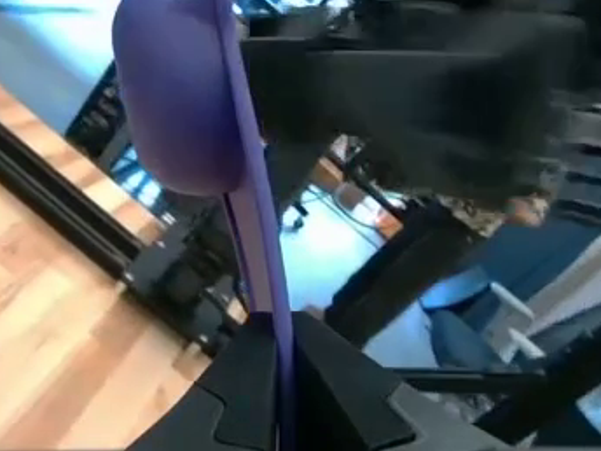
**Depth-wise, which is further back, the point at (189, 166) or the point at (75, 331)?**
point at (75, 331)

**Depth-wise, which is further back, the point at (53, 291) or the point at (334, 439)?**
point at (53, 291)

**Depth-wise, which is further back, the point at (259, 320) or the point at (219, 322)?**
point at (219, 322)

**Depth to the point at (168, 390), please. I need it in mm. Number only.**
551

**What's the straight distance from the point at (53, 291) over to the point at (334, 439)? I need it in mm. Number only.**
535

